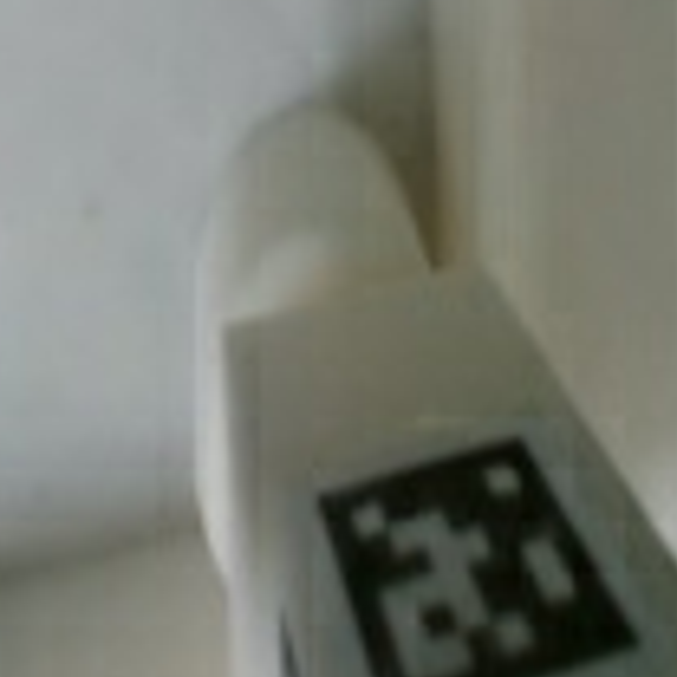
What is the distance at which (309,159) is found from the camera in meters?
0.138

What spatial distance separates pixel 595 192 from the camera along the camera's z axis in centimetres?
12.3

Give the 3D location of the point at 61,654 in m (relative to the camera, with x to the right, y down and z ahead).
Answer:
(-0.038, 0.025, 0.145)

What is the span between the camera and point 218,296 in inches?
5.43

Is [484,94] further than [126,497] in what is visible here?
No

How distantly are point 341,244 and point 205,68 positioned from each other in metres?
0.026

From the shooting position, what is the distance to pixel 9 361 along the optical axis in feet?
0.482

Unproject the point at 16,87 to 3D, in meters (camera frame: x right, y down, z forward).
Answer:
(-0.044, -0.019, 0.137)

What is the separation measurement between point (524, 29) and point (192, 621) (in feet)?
0.217

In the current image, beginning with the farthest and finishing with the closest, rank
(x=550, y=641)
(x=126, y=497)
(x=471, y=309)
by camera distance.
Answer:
1. (x=126, y=497)
2. (x=471, y=309)
3. (x=550, y=641)

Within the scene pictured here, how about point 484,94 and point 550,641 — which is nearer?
point 550,641

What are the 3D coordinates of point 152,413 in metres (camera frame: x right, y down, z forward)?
(-0.027, 0.006, 0.152)

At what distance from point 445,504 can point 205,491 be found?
0.058 m

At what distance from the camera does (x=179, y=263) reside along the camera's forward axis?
0.481ft

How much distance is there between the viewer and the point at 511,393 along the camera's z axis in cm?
10.2

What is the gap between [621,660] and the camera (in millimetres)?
81

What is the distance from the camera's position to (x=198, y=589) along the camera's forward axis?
149 mm

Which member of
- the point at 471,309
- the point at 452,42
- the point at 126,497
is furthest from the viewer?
the point at 126,497

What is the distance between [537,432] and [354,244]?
0.122 feet

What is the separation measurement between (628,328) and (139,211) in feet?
0.218

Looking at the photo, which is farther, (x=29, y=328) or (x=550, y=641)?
(x=29, y=328)

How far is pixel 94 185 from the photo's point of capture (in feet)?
0.466

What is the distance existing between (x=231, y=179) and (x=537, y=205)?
0.144ft
